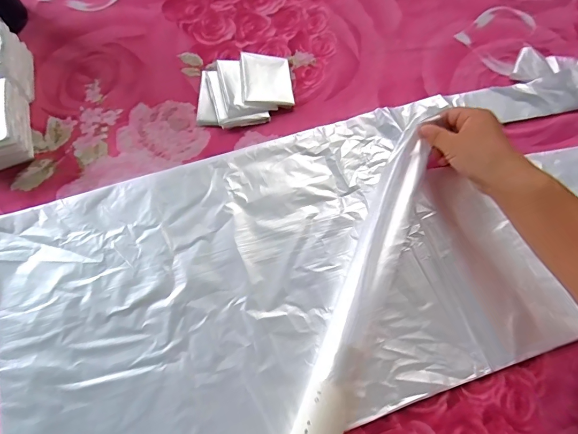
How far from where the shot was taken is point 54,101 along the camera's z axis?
1.504 ft

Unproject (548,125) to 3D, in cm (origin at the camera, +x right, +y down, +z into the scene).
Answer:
(31.3, -11.0, 43.5)

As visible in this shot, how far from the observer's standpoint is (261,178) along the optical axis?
1.346 ft

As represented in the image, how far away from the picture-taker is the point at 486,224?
38.9 cm

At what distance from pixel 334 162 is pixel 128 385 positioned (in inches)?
12.10

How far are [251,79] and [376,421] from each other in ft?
1.302

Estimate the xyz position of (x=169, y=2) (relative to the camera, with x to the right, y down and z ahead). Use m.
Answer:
(-0.173, -0.310, 0.524)

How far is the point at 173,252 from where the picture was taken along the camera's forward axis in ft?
1.231

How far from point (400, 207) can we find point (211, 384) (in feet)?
0.809

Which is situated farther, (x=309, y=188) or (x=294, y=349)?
(x=309, y=188)

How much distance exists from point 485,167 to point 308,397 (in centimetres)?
25.8

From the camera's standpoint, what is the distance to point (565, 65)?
0.459 metres

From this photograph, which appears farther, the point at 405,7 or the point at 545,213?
the point at 405,7

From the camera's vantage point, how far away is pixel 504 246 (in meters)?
0.378

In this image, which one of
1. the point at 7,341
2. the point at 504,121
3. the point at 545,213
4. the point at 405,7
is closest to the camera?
the point at 545,213

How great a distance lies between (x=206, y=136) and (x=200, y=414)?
0.297 metres

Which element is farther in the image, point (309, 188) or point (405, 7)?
point (405, 7)

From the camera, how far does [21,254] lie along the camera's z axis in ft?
1.230

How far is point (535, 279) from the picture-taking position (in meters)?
0.361

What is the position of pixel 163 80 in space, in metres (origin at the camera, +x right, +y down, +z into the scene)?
(-0.163, -0.177, 0.470)

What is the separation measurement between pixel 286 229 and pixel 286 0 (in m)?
0.361

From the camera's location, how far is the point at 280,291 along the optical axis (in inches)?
14.27

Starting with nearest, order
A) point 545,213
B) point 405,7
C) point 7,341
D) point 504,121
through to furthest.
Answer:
point 545,213 → point 7,341 → point 504,121 → point 405,7
